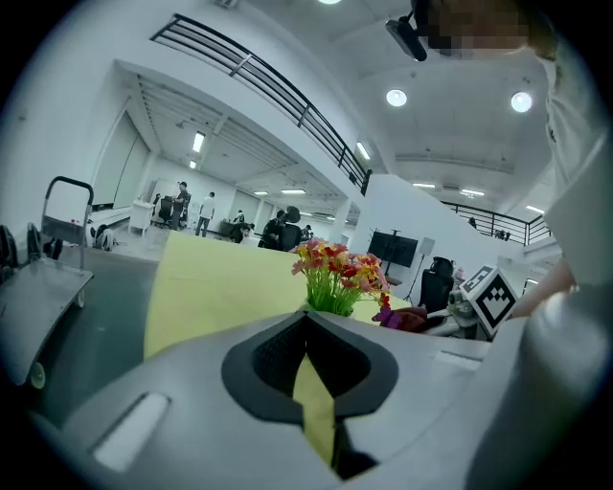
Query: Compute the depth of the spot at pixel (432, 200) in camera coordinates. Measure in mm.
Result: 3166
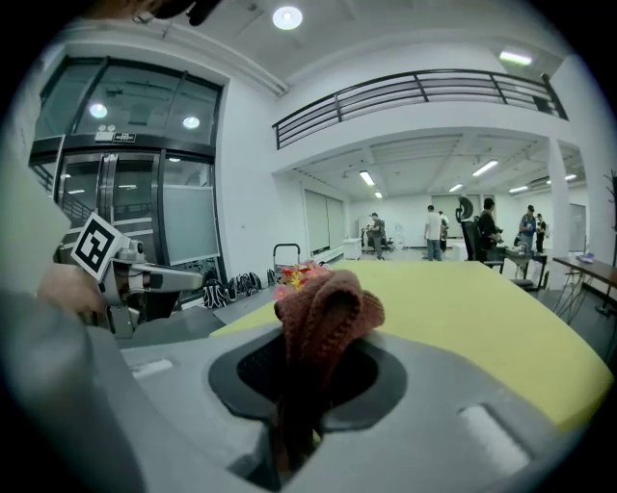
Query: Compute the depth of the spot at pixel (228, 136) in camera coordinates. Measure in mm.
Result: 2072
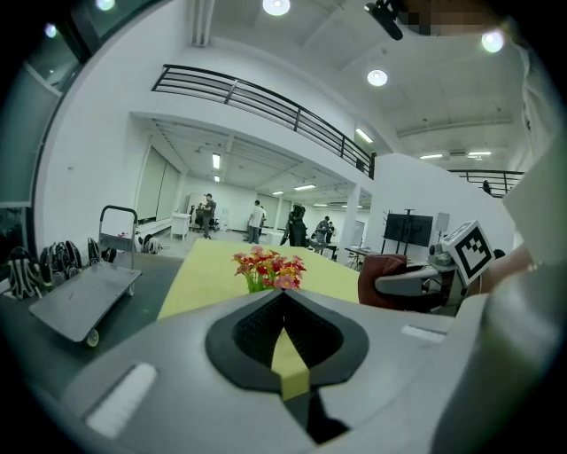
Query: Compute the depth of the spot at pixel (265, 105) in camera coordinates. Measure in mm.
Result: 2214
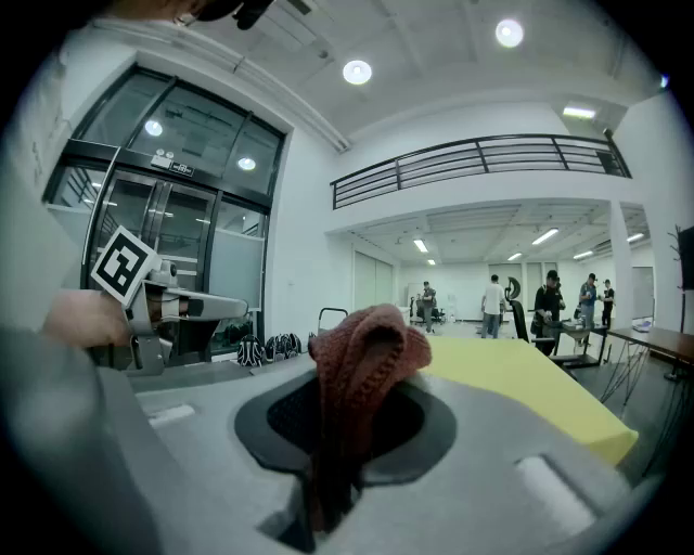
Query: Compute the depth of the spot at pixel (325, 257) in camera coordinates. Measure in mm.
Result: 3547
